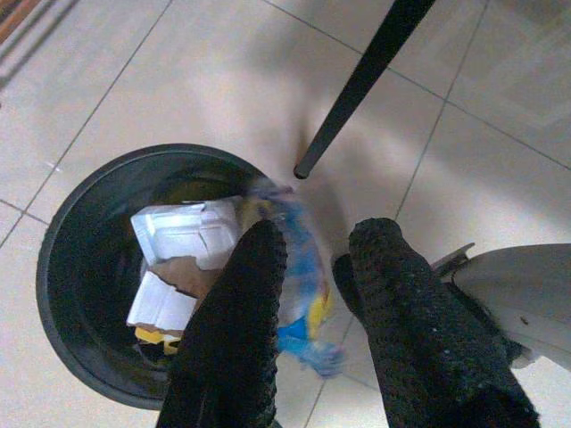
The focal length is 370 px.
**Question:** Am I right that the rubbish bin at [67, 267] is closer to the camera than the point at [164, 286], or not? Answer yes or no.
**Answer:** yes

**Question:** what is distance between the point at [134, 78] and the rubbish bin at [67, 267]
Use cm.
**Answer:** approx. 38.5 centimeters

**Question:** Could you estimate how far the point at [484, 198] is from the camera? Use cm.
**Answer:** approx. 72.2 centimeters

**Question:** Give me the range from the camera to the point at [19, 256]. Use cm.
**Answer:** approx. 54.7 centimeters

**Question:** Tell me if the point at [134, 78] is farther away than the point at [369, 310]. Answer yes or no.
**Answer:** yes

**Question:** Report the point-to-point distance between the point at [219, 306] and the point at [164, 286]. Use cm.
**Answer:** approx. 38.9 centimeters

